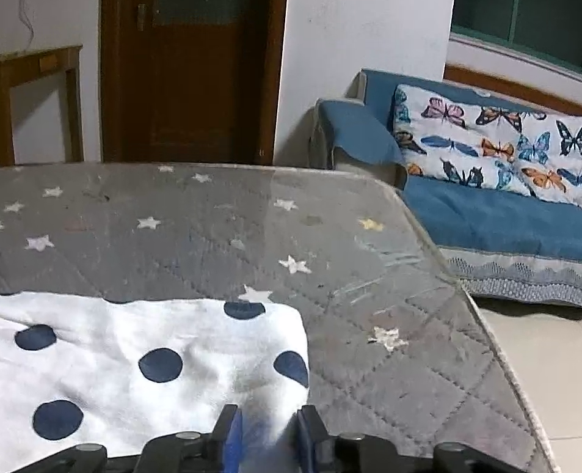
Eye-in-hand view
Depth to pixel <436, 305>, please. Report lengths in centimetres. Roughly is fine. Roughly 31 centimetres.
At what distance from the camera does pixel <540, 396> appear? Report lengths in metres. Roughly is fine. Roughly 1.16 metres.
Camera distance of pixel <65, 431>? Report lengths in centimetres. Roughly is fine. Roughly 14 centimetres.
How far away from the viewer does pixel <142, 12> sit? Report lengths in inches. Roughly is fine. Roughly 81 inches.
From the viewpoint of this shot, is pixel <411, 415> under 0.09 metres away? Nope.
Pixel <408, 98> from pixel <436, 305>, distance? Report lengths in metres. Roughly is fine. Roughly 1.75 metres.
